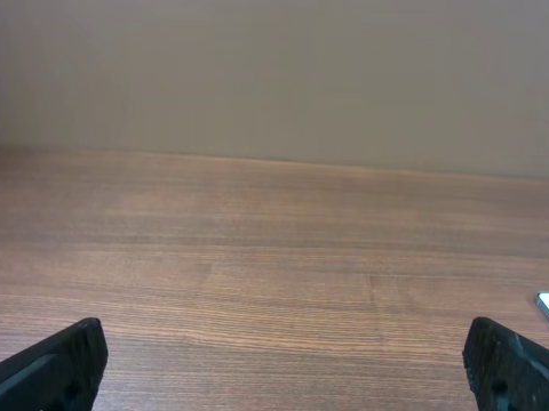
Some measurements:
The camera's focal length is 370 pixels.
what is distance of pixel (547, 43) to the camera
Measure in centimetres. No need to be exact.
52 cm.

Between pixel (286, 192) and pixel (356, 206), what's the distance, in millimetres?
The distance is about 102 mm.

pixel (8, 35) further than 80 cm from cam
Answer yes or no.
No

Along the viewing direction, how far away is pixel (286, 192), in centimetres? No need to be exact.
It's 54 cm away.

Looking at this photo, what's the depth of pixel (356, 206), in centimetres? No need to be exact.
The depth is 51 cm.

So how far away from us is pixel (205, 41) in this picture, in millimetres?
Depth: 555 mm.

